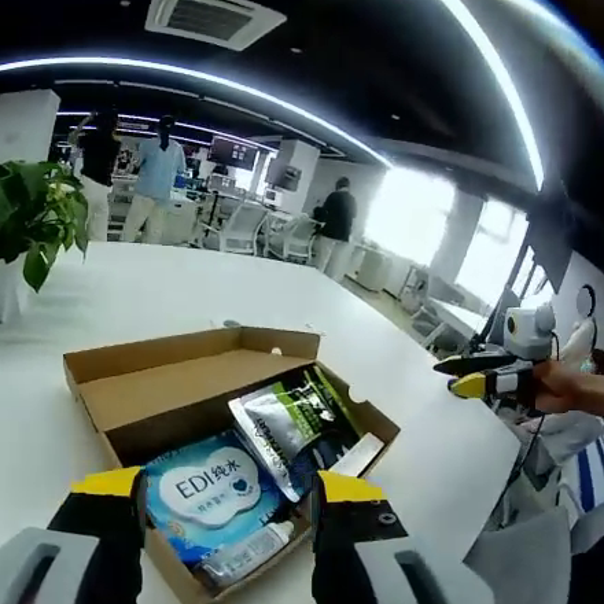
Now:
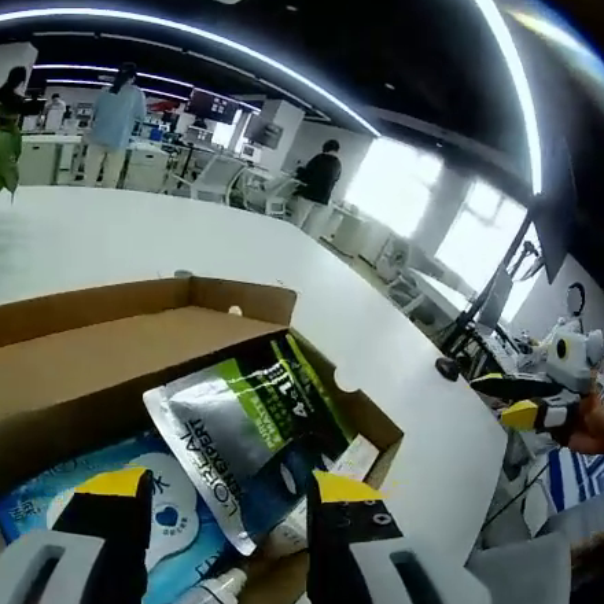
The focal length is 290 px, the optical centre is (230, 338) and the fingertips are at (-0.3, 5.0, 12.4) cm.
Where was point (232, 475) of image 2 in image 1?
[283, 453]
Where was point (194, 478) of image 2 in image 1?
[260, 454]
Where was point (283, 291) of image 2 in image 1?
[309, 335]
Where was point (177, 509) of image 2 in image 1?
[246, 480]
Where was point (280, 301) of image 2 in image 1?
[308, 342]
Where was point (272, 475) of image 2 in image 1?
[308, 455]
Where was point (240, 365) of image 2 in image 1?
[284, 386]
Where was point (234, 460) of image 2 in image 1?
[283, 444]
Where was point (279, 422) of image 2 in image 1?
[311, 422]
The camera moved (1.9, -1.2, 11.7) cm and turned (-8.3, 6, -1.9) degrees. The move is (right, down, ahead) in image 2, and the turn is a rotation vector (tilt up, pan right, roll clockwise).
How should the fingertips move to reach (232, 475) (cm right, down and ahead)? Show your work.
Same point in image 1: (283, 453)
Lens distortion: small
Corrected for the turn = (283, 453) rotated by (8.3, -6, 1.9) degrees = (247, 407)
Disparity in y = 407 - 475 = -68 px
Pixels from centre = 407 - 338 = 69 px
Depth = (focal length * move down - pixels from centre * move ahead) / disparity = (290 * (-1.2) - 69 * 11.7) / (-68) = (-348 - 807.3) / (-68) = -1155.3 / (-68) = 17.0 cm
Right of the camera ~ 0.1 cm
Down from the camera ~ 8.7 cm
From the fingertips = (right, down, depth) - fingertips = (0.1, 8.7, 17.0) - (-0.3, 5.0, 12.4) = (0.4, 3.7, 4.6) cm
If I closed now, would that point be between the fingertips? no
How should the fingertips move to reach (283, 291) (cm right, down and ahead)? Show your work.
Same point in image 1: (309, 335)
Lens distortion: small
Corrected for the turn = (309, 335) rotated by (8.3, -6, 1.9) degrees = (279, 295)
Disparity in x = 279 - 283 = -4 px, too small to triangulate
Depth ~ 29.2 cm
Right of the camera ~ 5.5 cm
Down from the camera ~ -4.8 cm
From the fingertips = (right, down, depth) - fingertips = (5.5, -4.8, 29.2) - (-0.3, 5.0, 12.4) = (5.8, -9.8, 16.8) cm
If I closed now, would that point be between the fingertips? no
